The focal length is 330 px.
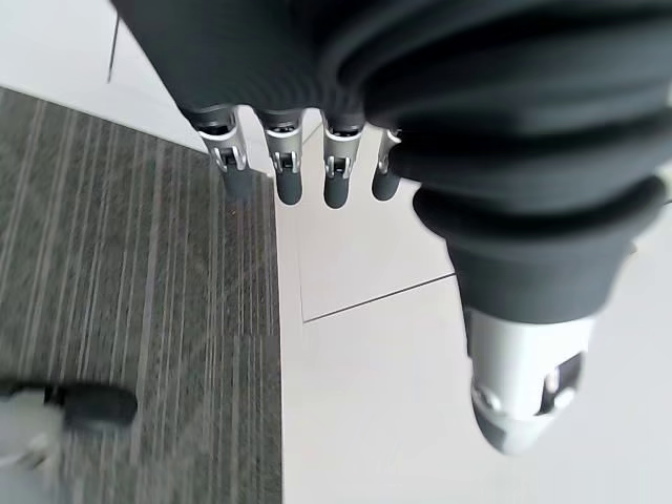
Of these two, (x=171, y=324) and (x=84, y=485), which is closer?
(x=84, y=485)

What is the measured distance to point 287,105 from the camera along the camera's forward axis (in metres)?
0.080

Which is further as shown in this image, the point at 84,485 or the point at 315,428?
the point at 315,428

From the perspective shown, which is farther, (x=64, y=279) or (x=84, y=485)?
(x=64, y=279)

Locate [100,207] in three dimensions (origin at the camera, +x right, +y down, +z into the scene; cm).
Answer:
(-43.8, -11.5, 59.6)

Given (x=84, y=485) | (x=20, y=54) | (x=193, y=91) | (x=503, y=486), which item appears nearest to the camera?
(x=193, y=91)

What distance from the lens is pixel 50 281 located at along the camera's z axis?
51.8cm

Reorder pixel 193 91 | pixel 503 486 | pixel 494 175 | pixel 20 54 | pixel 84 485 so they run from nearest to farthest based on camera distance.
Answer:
pixel 494 175
pixel 193 91
pixel 503 486
pixel 84 485
pixel 20 54

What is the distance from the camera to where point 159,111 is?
66.4 centimetres

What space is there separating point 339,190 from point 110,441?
0.566 metres

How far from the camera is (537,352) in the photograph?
6.3 cm

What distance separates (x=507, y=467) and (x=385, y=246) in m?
0.318

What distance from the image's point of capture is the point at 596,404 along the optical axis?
279 millimetres

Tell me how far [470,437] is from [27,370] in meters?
0.608

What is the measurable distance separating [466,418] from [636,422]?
0.156 meters

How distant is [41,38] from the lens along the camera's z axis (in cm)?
50.8

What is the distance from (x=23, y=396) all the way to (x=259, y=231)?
502mm

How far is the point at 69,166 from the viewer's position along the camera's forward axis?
0.586m

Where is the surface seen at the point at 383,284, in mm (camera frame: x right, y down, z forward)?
(66, 21, 508)

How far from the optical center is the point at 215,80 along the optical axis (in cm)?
7.7

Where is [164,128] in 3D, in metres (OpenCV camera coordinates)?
(-0.382, -0.307, 0.708)

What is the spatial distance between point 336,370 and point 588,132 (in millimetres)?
568

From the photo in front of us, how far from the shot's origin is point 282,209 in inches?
32.84
